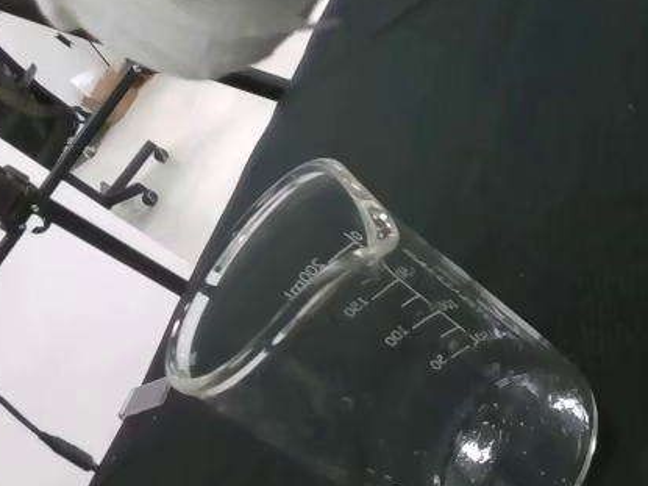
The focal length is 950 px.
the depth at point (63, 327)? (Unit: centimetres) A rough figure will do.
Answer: Estimated at 199cm.
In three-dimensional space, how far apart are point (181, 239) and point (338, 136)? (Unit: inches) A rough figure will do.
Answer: Around 106in.
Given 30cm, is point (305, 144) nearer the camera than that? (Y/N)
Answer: N.
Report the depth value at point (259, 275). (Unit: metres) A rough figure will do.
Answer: About 0.27m.
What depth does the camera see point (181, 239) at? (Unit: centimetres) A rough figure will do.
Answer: It's 319cm away.
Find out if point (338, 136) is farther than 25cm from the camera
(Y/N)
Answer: Y.
